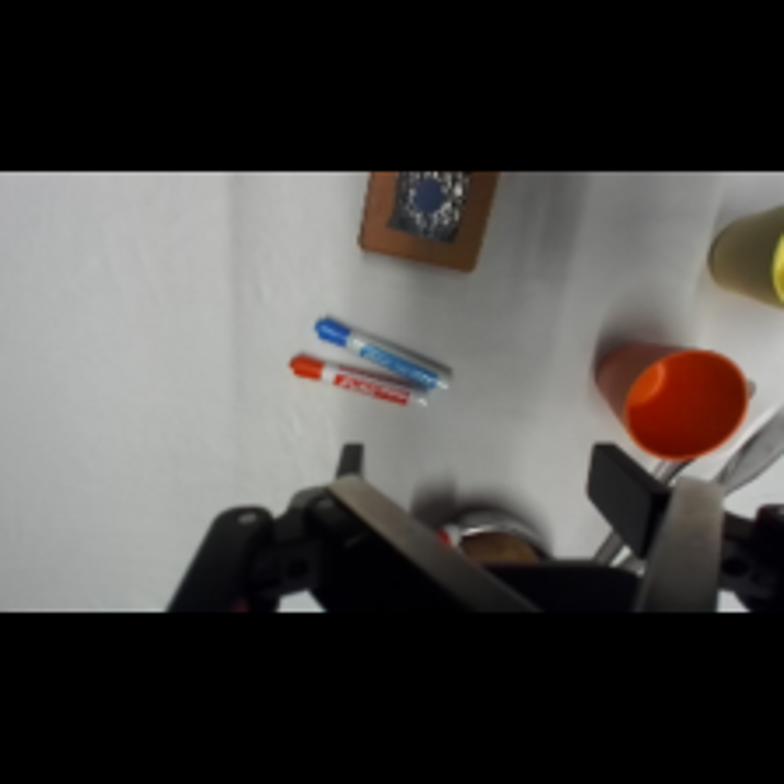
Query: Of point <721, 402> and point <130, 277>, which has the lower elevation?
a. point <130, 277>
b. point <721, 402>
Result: a
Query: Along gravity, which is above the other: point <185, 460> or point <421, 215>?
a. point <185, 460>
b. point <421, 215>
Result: b
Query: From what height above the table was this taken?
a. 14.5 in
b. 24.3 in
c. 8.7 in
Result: a
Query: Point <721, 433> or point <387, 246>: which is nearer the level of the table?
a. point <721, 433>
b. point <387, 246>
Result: b
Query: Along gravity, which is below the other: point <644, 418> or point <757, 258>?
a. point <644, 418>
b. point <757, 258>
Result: a
